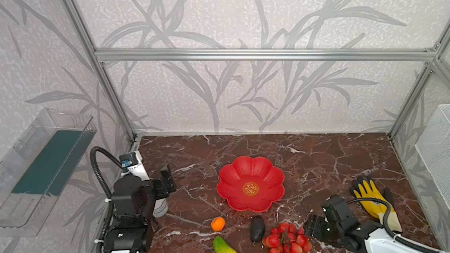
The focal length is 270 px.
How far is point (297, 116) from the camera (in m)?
1.218
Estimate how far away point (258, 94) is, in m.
1.122
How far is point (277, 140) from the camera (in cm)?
122.1
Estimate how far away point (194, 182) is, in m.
1.078
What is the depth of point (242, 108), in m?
1.175
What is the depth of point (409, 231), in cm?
94.7
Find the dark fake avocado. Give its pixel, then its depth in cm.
(257, 224), 92.6 cm
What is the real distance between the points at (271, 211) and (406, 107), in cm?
71.2
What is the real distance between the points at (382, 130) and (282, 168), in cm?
53.4
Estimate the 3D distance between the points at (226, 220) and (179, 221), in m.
0.163
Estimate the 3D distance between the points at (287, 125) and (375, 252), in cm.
74.3
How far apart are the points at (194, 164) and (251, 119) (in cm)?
32.0
